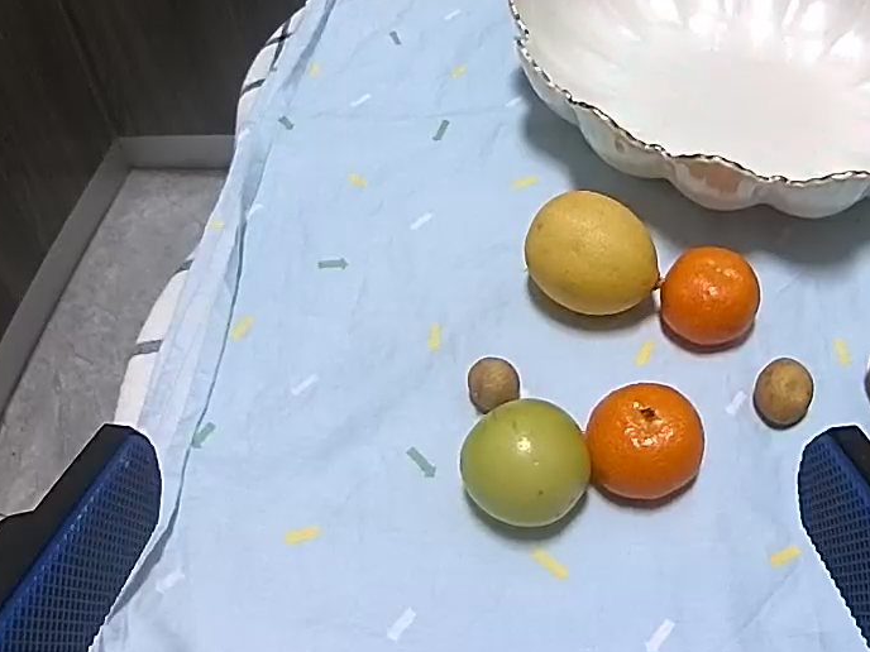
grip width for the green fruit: 4.7 cm
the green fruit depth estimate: 26.6 cm
